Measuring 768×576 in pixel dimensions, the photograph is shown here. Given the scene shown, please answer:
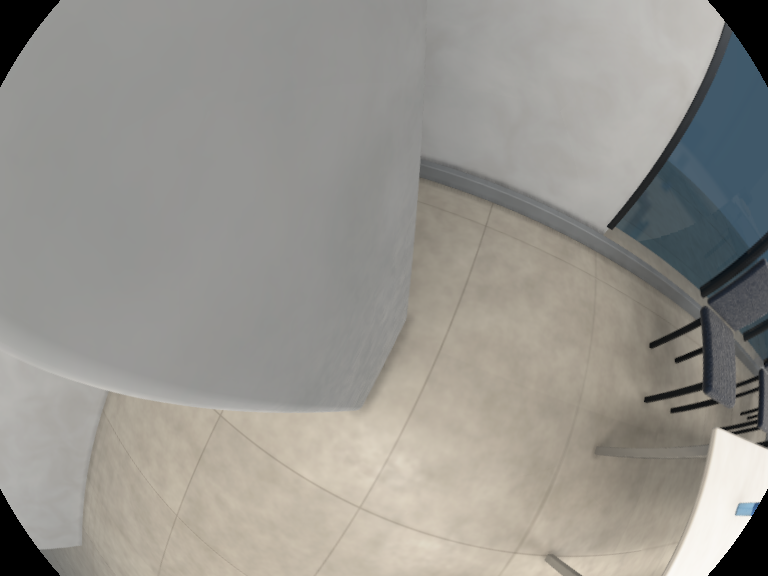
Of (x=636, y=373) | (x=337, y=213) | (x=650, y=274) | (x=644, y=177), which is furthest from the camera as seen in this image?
(x=650, y=274)

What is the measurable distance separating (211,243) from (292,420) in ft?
3.712

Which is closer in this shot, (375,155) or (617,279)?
(375,155)

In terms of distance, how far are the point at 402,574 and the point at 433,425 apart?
788 millimetres

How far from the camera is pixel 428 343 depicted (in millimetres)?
1156

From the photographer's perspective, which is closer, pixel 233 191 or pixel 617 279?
pixel 233 191

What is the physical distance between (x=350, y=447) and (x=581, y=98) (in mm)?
1907

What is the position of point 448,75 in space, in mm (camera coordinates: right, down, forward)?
(330, -1086, 996)

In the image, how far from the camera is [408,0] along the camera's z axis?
154mm

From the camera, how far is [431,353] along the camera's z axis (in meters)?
1.135

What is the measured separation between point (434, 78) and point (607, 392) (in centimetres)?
190.6

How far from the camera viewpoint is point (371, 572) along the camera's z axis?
667 mm

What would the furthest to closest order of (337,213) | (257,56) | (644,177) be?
(644,177) → (337,213) → (257,56)

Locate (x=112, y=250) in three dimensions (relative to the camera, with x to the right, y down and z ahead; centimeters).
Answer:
(-11.8, -1.6, 6.8)

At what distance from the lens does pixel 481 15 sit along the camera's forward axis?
635mm

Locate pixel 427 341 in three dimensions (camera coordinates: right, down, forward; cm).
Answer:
(19.8, 24.4, 116.1)

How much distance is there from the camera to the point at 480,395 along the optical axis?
1.036 meters

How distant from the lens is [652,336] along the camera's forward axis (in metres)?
1.045

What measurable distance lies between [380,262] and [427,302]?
2.709 ft

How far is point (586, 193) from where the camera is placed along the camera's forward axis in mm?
1139

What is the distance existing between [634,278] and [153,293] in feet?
7.211

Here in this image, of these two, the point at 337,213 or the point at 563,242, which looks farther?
the point at 563,242

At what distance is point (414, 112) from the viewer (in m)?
0.312
